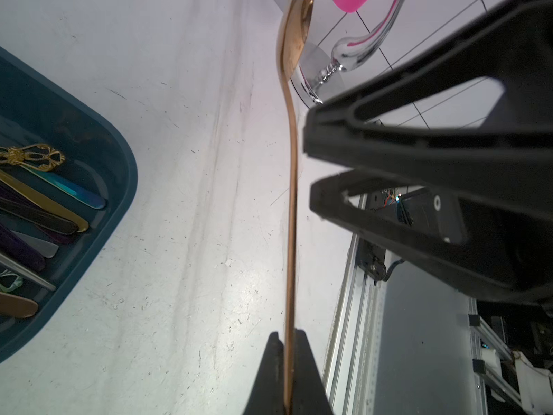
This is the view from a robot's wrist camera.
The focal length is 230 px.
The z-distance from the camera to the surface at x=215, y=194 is 28.0 cm.
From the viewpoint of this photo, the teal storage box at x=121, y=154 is 17.3 cm away.
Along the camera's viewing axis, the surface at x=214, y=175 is 28.6 cm out.
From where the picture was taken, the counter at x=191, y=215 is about 25.7 cm away.
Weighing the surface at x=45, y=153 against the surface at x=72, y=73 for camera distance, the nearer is the surface at x=45, y=153.
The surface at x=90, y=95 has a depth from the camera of 22.8 cm.
